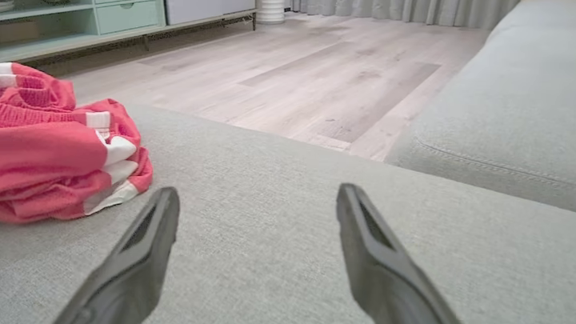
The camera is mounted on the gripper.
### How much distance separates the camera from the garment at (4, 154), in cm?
26 cm

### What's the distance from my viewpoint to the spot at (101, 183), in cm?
30 cm

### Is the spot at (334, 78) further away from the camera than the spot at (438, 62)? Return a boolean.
false

